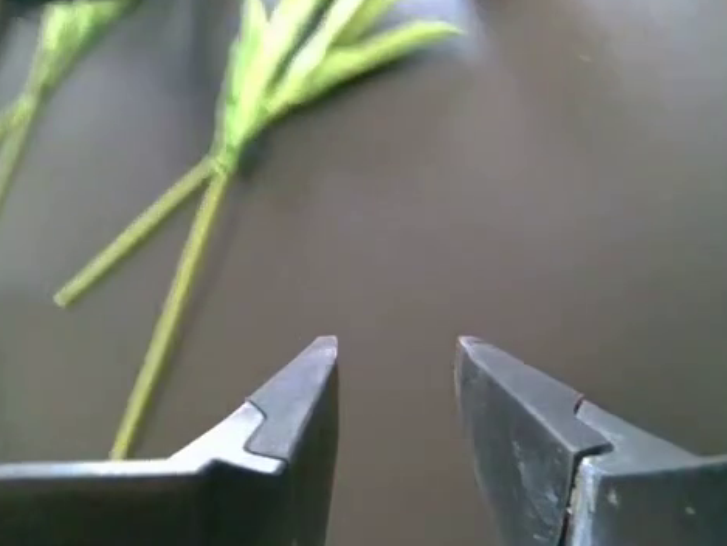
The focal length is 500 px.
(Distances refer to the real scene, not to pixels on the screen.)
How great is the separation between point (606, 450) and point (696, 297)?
0.370 ft

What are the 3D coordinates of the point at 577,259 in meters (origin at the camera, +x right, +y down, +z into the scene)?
(0.071, -0.004, 0.168)

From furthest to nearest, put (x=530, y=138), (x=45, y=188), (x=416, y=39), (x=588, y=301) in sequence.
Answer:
(x=45, y=188)
(x=416, y=39)
(x=530, y=138)
(x=588, y=301)

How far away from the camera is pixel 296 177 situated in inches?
9.51

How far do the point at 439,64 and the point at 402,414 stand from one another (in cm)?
14.5

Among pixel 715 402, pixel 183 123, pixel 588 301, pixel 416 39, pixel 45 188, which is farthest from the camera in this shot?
pixel 45 188

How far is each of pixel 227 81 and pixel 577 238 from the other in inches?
8.38

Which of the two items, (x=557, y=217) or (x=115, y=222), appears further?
(x=115, y=222)

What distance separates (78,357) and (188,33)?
21.3cm

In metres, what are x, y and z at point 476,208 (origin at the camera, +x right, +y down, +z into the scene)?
(0.043, -0.024, 0.191)

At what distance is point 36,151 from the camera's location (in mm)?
395

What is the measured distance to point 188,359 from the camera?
25.2cm

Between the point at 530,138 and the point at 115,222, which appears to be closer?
the point at 530,138

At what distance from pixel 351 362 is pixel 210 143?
156 millimetres

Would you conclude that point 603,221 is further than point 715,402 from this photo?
Yes

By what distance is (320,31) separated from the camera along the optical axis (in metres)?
0.252

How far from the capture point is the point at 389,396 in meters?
0.192

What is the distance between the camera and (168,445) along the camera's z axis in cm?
24.7

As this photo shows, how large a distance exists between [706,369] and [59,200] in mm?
389

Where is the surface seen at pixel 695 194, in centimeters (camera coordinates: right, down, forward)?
(10.2, -2.4, 15.5)

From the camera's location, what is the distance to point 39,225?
14.32 inches

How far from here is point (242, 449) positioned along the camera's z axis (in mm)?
60

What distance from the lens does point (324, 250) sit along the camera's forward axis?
0.224 meters
